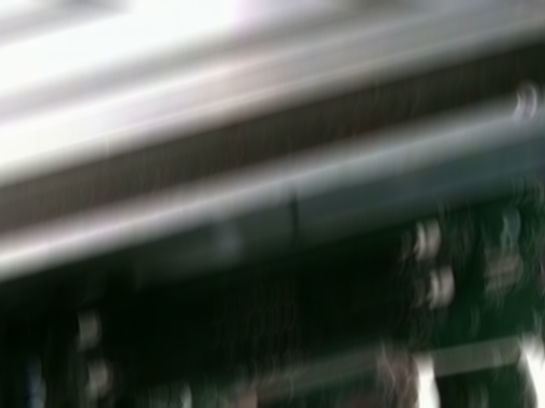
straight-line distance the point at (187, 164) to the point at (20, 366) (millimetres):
188
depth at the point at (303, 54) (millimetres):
318
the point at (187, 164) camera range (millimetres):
131
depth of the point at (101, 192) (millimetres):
131
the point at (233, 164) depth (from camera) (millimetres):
131
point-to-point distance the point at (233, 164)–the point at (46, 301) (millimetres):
164
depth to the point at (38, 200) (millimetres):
131
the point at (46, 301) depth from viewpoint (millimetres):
264
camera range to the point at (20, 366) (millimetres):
275
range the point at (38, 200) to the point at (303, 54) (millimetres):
210
